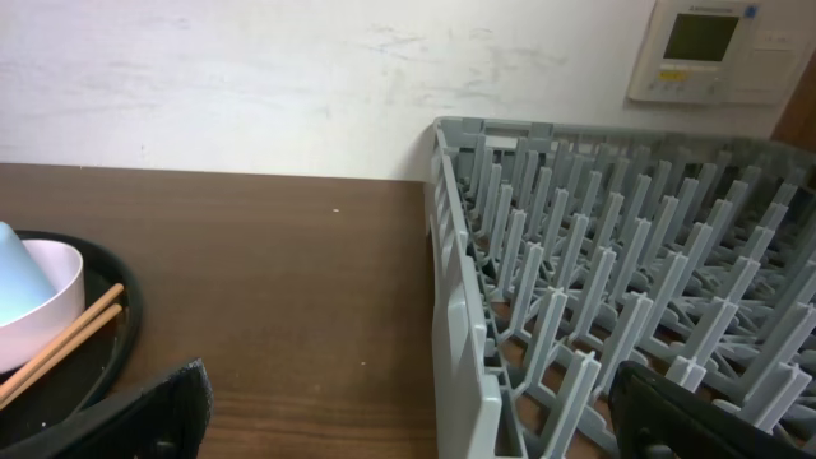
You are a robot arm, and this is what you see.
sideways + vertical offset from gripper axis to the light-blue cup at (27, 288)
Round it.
It's 0.27 meters to the left and 0.09 meters down in the gripper's frame.
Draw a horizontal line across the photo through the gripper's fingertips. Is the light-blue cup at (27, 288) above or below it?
In the photo, the light-blue cup at (27, 288) is above the gripper's fingertips.
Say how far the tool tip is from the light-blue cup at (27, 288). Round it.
0.33 meters from the fingertips.
